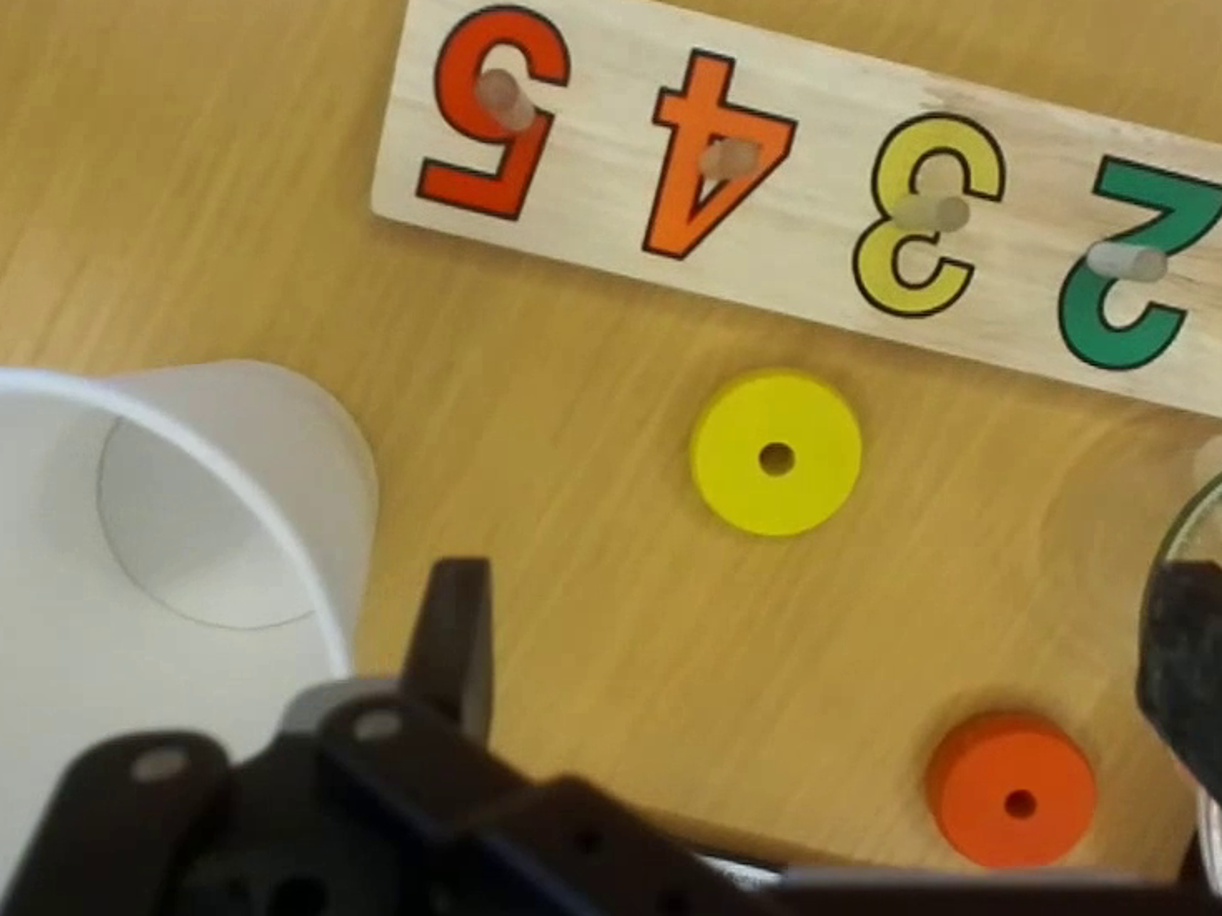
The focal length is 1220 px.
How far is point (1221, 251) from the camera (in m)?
0.251
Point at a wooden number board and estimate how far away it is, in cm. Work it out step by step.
Location: (832, 220)
Endpoints: (871, 336), (935, 76)
Apparent size = sqrt((935 - 871)^2 + (336 - 76)^2) = 268 px
Actual size: about 5.3 cm
Depth = focal length * actual size / apparent size = 1220 * 5.3 / 268 = 24.1 cm
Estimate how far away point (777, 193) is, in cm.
24.8
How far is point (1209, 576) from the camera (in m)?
0.148
